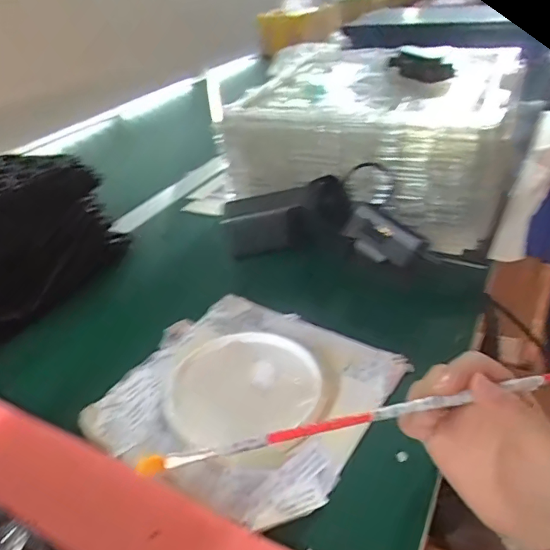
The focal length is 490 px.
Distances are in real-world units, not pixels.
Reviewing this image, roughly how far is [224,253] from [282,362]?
209 millimetres

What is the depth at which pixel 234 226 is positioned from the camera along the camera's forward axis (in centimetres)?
55.0

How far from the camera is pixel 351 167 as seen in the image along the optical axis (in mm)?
558

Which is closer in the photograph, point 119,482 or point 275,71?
point 119,482

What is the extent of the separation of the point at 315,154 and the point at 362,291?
16.7cm

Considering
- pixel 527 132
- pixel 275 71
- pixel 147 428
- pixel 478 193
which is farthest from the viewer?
pixel 275 71

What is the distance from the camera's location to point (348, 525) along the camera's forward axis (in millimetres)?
304

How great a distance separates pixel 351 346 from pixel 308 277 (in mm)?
148

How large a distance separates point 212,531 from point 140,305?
380 millimetres

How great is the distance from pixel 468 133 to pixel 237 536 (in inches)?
16.64

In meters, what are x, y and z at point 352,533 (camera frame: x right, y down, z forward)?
(0.048, 0.160, 0.300)

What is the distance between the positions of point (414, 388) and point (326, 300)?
0.255 m

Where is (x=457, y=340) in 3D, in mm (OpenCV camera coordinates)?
(201, 72, 536)

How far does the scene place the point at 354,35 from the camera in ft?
4.692

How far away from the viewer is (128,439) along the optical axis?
0.370 metres

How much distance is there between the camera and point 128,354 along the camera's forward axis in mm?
641

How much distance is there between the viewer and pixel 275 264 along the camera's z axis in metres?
0.566

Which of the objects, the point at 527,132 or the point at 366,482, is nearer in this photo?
the point at 366,482

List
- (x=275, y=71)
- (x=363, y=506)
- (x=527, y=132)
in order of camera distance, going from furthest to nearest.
(x=275, y=71) > (x=527, y=132) > (x=363, y=506)

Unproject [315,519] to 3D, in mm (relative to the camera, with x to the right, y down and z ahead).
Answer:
(26, 154, 305)

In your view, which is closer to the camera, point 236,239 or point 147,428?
point 147,428

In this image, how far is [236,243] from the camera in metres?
0.565

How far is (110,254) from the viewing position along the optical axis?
2.011 feet
